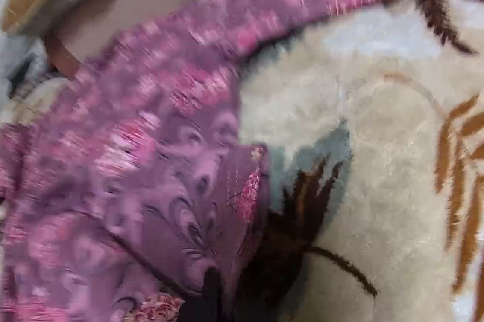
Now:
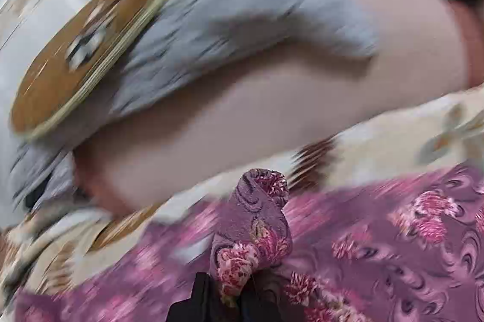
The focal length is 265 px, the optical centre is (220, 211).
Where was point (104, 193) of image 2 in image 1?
[64, 63]
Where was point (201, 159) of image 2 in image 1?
[123, 24]
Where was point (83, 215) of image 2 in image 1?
[50, 84]
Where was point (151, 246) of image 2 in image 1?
[84, 70]
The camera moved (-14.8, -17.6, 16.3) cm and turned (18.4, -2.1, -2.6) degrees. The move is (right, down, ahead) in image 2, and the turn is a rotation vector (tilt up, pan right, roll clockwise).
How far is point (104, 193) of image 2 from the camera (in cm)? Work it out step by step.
Match in image 1: (64, 63)
Lens distortion: too large to triangulate
Depth by eye ~ 44.8 cm
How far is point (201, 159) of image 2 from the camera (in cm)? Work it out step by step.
Match in image 1: (123, 24)
Lens distortion: too large to triangulate
Depth by eye ~ 38.2 cm
